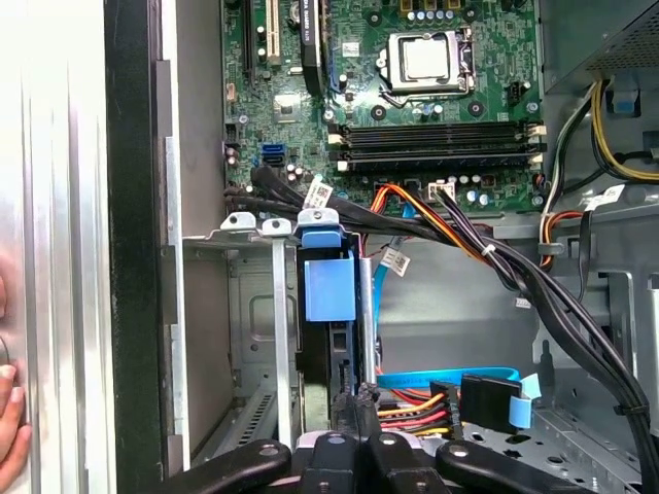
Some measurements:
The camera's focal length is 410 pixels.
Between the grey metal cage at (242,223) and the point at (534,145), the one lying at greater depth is the point at (534,145).
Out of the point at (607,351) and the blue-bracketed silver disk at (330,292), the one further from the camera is the point at (607,351).
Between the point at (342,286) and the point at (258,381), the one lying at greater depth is the point at (258,381).
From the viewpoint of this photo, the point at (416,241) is 33.1 centimeters away.
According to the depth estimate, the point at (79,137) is 34.1 centimeters from the camera.
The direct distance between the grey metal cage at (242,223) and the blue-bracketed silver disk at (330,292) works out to 4.7 centimeters.
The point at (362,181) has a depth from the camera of 31.2 centimeters.
